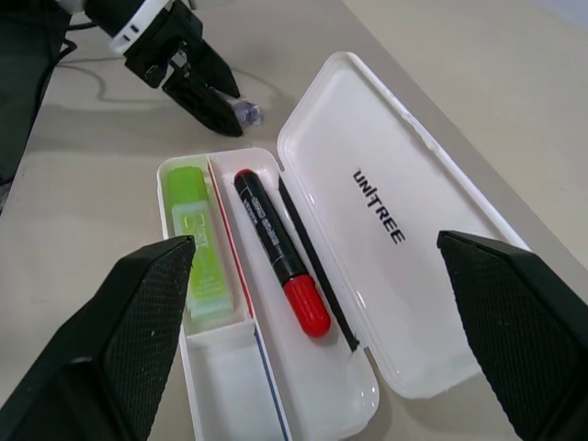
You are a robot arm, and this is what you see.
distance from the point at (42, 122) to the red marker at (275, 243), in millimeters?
roughly 231mm
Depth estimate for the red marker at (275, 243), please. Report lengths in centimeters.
About 22cm.
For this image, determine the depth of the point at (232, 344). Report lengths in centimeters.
I'd estimate 19cm.
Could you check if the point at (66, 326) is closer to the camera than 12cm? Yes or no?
yes
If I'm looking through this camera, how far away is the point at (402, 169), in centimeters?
19cm or so.
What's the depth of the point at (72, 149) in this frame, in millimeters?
About 281mm.
